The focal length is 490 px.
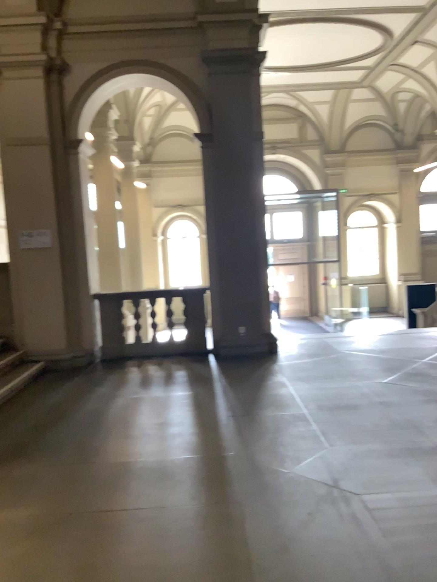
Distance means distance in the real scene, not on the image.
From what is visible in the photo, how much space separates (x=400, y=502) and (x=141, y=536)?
152cm

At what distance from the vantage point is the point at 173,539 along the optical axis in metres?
2.64

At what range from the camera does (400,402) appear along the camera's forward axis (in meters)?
4.54

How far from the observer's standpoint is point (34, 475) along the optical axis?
3.49 metres

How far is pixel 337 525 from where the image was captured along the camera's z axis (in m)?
2.68

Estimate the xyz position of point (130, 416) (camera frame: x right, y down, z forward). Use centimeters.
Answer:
(-83, 125, 463)

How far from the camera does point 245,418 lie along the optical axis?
14.5ft

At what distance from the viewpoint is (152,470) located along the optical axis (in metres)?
3.47

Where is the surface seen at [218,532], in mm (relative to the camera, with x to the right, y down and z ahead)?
(6, 1362, 2686)

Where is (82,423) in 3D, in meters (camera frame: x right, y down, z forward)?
(-1.25, 1.27, 4.50)

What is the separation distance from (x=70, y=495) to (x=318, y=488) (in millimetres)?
1596

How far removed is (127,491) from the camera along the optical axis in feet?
10.5

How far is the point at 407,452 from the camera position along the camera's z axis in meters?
3.53

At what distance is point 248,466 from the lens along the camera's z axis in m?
3.46
